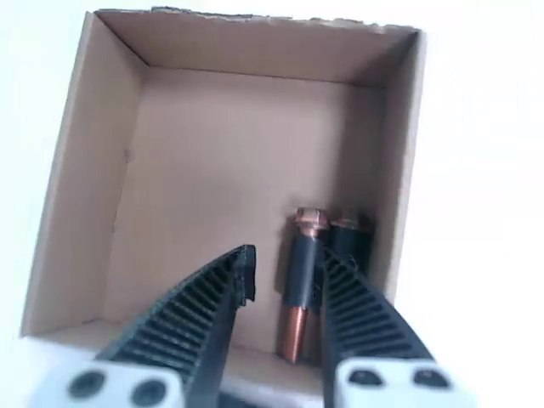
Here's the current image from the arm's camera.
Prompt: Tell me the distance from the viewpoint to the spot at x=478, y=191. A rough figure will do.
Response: 8 in.

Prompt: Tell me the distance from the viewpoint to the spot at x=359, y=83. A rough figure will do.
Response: 8 in.

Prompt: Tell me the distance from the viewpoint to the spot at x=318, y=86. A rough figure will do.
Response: 8 in.

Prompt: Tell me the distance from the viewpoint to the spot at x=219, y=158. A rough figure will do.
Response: 8 in.

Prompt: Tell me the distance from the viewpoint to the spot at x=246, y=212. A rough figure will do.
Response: 8 in.

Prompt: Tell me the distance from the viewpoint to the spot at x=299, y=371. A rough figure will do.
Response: 7 in.

